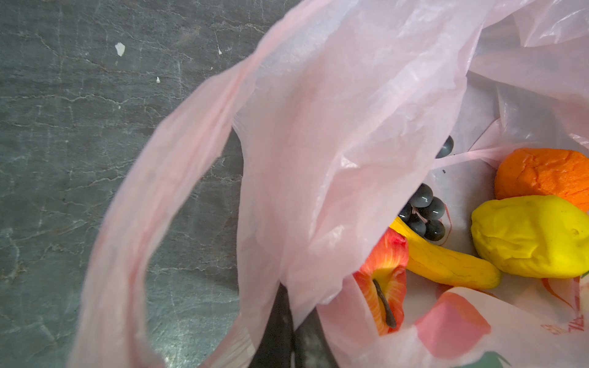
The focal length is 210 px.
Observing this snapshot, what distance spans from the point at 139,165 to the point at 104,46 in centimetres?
9.0

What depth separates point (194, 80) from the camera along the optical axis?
0.541ft

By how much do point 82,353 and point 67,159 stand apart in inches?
4.32

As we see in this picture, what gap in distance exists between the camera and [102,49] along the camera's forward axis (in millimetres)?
152

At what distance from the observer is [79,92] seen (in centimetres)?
14.3

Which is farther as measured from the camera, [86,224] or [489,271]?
[489,271]

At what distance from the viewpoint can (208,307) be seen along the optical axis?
13.8cm

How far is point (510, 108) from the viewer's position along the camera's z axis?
223mm

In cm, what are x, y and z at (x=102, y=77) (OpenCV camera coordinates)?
(-13.9, -6.6, 14.9)

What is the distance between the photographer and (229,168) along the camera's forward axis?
15.9 centimetres

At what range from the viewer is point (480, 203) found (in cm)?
22.1

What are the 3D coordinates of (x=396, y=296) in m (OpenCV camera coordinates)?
(0.063, 0.069, 0.126)

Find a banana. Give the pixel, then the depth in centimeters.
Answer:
(446, 261), 17.2 centimeters

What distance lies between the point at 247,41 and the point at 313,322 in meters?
0.202

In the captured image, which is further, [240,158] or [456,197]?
[456,197]

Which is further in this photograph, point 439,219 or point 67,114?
point 439,219

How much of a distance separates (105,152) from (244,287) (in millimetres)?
129

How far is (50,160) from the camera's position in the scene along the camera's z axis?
13.2 centimetres

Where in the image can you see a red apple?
(387, 280)
